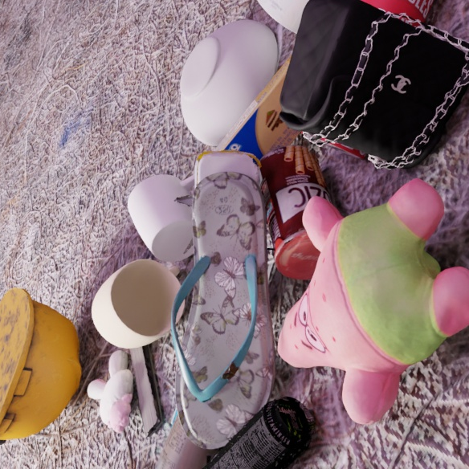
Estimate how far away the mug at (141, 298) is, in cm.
91.8
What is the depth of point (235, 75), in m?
0.938
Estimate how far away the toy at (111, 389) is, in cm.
93.6
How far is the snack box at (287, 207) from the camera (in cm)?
72.7
